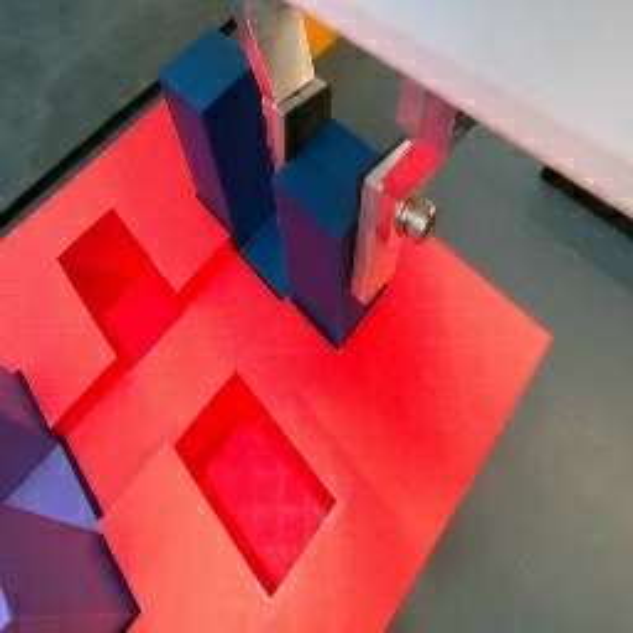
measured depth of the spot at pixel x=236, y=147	17.0 cm
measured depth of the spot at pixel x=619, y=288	22.3 cm
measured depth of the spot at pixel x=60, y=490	16.2 cm
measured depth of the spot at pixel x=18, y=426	15.0 cm
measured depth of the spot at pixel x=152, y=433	16.9 cm
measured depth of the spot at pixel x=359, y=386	15.8 cm
